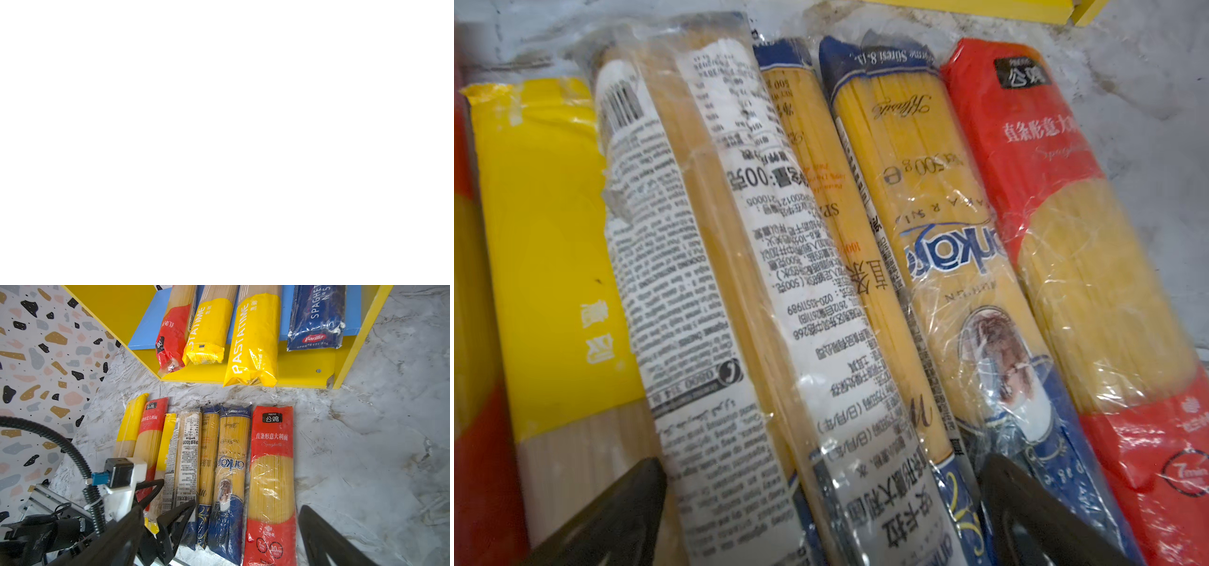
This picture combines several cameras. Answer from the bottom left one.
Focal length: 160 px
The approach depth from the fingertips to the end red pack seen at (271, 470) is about 16.6cm.
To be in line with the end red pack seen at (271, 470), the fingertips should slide 9.7cm right.
